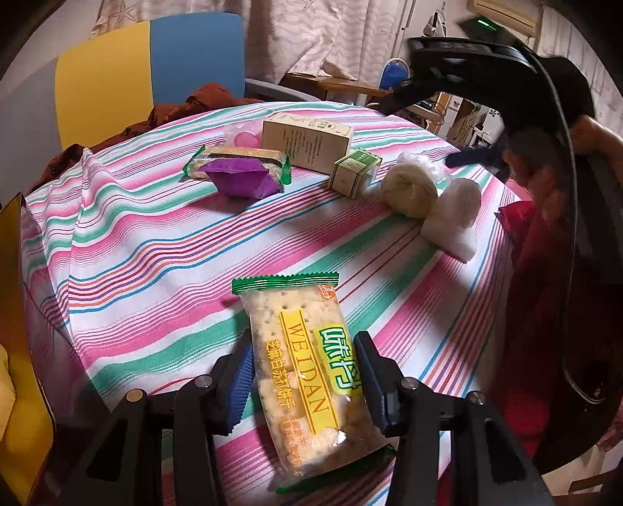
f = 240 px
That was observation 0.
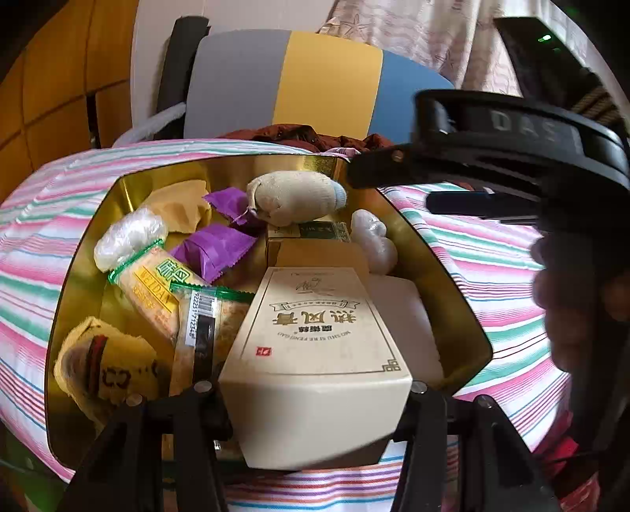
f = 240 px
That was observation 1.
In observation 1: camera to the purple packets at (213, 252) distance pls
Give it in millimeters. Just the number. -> 168
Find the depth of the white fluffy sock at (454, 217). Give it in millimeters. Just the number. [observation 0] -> 186
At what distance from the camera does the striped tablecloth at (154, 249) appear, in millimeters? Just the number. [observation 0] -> 140
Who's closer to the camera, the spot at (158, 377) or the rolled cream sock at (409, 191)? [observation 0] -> spot at (158, 377)
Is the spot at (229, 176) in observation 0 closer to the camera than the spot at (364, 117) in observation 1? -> yes
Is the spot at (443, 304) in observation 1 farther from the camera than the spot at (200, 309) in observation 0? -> yes
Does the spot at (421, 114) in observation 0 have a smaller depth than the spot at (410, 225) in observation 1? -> no
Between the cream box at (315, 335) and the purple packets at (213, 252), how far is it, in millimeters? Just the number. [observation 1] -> 112
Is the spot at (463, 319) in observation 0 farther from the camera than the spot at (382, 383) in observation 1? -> yes
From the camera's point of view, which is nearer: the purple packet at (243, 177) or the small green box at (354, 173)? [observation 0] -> purple packet
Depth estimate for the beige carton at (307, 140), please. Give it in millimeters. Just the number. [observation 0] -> 241
